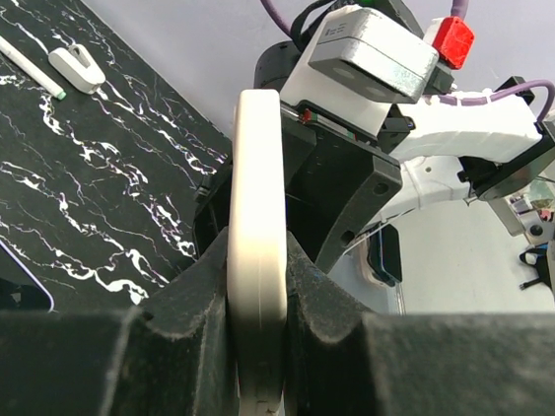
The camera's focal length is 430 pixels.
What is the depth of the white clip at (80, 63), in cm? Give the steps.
Real size ≈ 4.4 cm
Edge pixels: (66, 78), (89, 55)
Apparent size = √((89 − 66)² + (78 − 55)²) = 33 px
Distance = focal length × real size ÷ apparent size = 430 × 4.4 ÷ 33 = 57.3 cm
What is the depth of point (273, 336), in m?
0.09
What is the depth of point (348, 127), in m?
0.22
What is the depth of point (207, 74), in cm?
75.0
